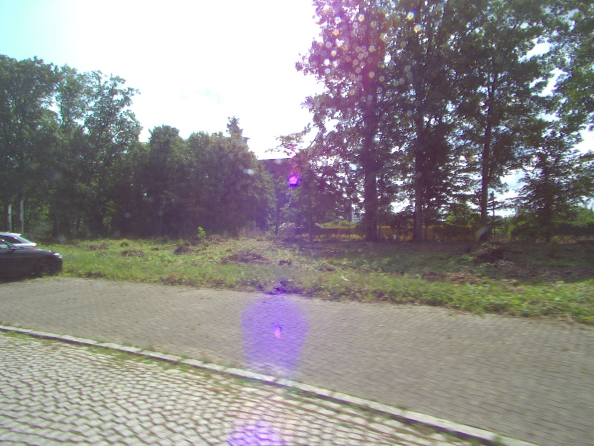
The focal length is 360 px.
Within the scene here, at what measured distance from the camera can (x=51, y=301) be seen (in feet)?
25.8

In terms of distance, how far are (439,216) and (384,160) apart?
301 inches

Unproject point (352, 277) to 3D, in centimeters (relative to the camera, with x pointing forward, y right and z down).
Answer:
(933, 140, 134)

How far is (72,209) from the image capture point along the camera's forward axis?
4396 centimetres

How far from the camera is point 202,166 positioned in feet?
167

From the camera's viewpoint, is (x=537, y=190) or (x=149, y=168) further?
(x=149, y=168)

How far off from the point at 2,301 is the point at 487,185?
36.7m

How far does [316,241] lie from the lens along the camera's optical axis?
120 ft

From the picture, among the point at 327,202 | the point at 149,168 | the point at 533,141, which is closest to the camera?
the point at 533,141

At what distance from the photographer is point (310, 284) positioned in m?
9.15

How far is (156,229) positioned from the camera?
56.7 metres

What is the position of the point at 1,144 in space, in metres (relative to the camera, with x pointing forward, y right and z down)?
(45.16, -37.75, -9.60)

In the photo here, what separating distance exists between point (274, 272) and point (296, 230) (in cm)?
3077

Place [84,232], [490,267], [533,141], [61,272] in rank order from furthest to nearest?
[84,232] > [533,141] > [490,267] > [61,272]

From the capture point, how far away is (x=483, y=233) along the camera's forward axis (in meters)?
34.7

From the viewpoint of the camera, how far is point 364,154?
37.4 m

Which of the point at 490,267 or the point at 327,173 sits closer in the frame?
the point at 490,267

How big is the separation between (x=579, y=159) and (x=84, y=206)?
54843 millimetres

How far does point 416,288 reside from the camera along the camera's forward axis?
832 cm

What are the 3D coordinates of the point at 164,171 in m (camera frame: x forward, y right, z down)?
(61.22, -22.61, -8.48)

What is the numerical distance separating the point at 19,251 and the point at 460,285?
42.4 ft

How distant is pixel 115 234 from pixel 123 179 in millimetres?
13755

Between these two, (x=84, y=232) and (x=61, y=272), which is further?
(x=84, y=232)
